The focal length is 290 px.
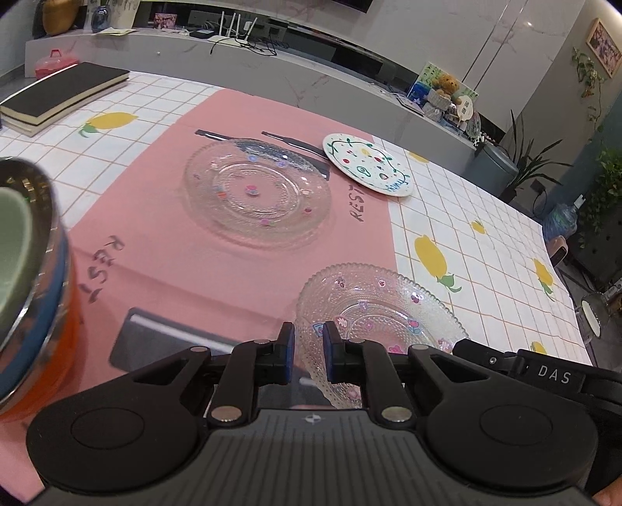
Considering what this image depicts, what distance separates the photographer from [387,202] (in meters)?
0.358

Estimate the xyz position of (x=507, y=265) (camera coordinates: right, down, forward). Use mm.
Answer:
(320, 8, 397)

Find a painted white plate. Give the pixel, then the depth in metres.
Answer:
(367, 164), 0.397 metres

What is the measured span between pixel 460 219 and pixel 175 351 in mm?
432

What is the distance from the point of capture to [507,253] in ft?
1.387

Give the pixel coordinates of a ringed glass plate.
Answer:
[256, 194]

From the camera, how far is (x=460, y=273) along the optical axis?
0.325 m

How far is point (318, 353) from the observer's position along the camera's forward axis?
17.1 centimetres

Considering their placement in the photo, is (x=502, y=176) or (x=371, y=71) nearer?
(x=502, y=176)

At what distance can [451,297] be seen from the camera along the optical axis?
11.32 inches

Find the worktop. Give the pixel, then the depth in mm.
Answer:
(485,233), 433 mm

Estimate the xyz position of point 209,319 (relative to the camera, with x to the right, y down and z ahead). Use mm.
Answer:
(-68, 39, 181)

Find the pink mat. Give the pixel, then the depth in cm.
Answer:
(155, 241), 20.1 cm

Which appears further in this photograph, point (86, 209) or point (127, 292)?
point (86, 209)

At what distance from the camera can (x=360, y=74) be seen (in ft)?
4.653

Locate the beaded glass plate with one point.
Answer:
(381, 311)

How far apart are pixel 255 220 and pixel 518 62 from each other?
1.961 m

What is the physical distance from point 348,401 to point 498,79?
6.405 feet

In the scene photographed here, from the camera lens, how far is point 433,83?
132.1cm

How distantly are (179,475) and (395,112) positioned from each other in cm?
156.2

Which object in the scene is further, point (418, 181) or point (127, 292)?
point (418, 181)

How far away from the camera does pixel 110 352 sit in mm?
140
